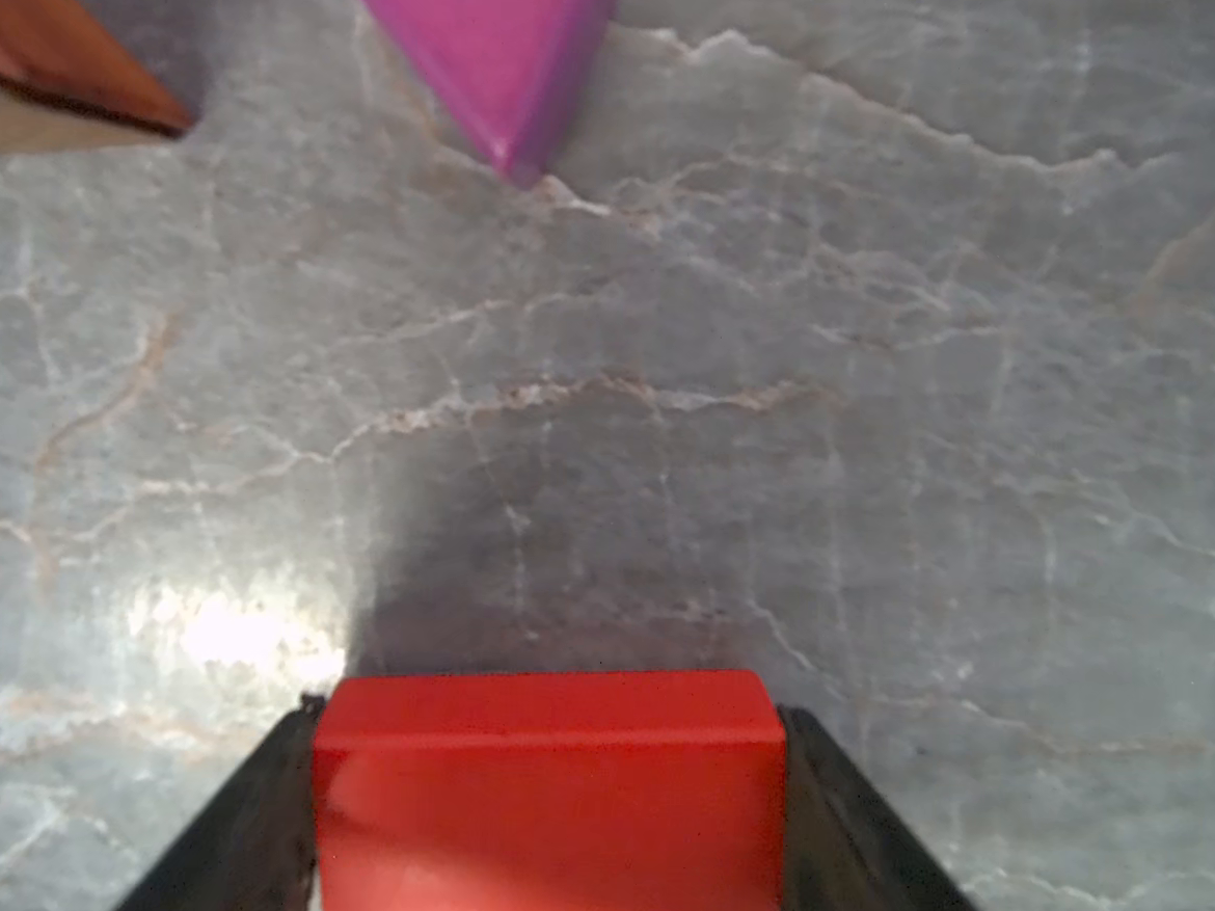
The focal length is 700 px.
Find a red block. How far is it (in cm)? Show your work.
Pixel: (544, 815)
Opposite edges: (317, 820), (782, 811)
Apparent span = sqrt((782 - 317)**2 + (820 - 811)**2) = 465 px
Physical span ~ 5.8 cm
Depth = focal length * physical span / apparent span = 700 * 5.8 / 465 = 8.7 cm
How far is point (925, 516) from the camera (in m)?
0.10
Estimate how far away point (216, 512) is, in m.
0.10
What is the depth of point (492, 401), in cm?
9.6
